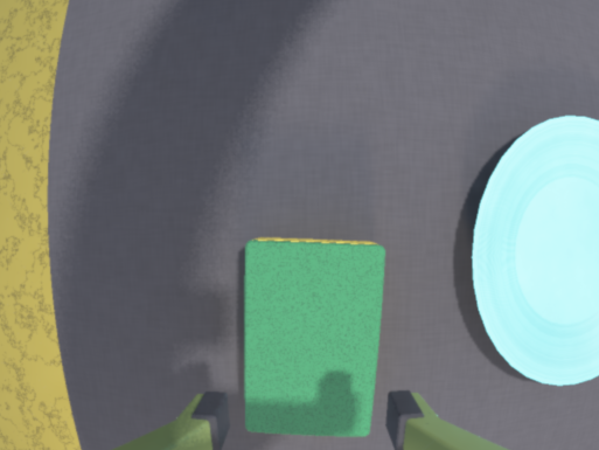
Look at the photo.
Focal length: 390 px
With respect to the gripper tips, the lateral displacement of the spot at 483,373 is 12.4 cm to the right.
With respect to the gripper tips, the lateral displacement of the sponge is 0.3 cm to the right.
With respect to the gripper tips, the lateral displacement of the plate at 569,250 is 18.5 cm to the right.
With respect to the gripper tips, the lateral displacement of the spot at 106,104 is 14.1 cm to the left.
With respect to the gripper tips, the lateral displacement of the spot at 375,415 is 4.7 cm to the right.
